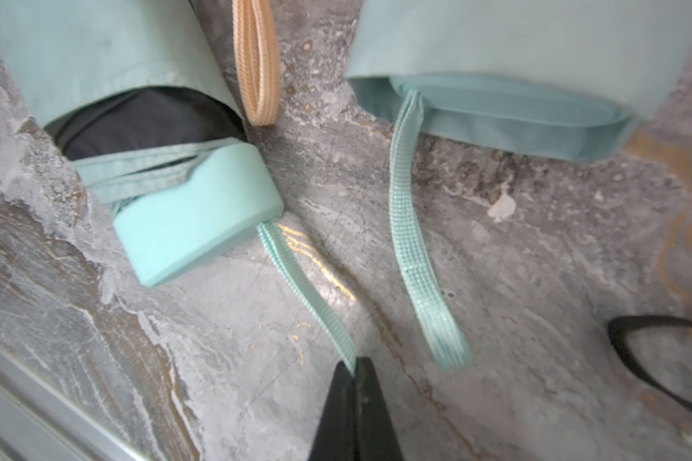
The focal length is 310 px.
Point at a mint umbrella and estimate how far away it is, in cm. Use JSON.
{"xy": [100, 27], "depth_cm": 8.7}
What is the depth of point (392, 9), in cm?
6.0
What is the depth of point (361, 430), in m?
0.067
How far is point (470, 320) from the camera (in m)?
0.097
